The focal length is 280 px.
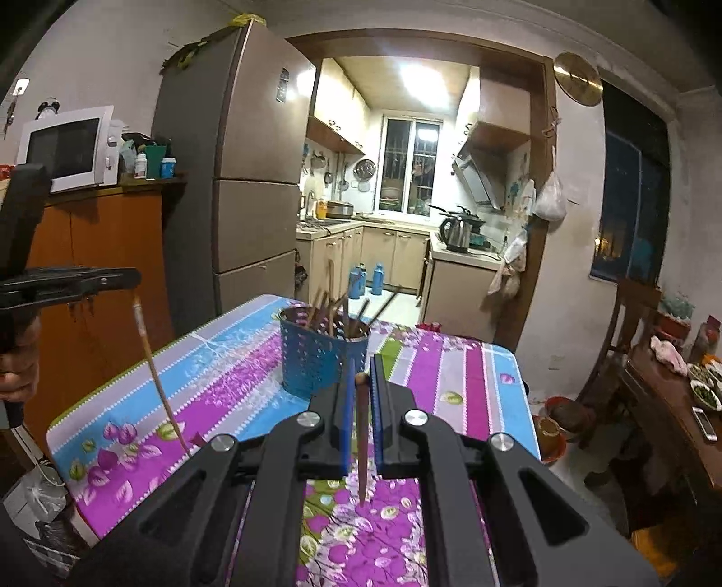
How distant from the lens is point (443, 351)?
64.9 cm

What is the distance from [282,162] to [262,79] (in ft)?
1.380

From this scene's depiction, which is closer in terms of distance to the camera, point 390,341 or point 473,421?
point 473,421

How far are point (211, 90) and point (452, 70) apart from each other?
202.2 centimetres

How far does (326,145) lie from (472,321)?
241.4 cm

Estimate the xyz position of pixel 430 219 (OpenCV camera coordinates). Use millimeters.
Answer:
(891, -1045, 3463)

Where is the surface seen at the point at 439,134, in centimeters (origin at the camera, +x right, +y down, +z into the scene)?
(100.6, -215.1, 306.6)

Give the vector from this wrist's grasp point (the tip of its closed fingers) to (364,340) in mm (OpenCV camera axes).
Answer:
(1, 23, 267)

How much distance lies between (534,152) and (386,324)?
1426 millimetres

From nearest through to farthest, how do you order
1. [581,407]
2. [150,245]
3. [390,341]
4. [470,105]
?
[390,341]
[150,245]
[581,407]
[470,105]

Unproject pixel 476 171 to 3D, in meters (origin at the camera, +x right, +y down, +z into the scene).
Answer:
(0.985, -1.106, 2.080)

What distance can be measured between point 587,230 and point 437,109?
2.518 m

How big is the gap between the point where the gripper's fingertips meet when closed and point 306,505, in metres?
0.262

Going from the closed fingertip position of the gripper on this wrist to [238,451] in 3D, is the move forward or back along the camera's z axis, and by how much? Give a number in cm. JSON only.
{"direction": "back", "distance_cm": 6.9}

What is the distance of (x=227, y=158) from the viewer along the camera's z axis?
807 millimetres

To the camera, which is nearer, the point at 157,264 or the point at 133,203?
the point at 133,203

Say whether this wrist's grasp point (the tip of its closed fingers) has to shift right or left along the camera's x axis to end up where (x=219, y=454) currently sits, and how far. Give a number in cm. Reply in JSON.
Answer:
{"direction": "left", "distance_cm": 3.7}

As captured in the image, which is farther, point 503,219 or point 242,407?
point 503,219

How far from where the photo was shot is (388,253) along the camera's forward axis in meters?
3.217

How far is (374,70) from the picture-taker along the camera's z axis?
6.291 feet

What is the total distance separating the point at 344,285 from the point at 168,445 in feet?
8.517

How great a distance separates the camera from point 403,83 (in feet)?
7.095

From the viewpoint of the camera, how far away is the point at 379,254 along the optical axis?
324.8cm

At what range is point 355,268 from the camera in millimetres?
3040

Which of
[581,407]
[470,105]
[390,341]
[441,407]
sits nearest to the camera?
[441,407]

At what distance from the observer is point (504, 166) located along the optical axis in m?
1.914

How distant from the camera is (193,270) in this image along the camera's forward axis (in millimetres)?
971
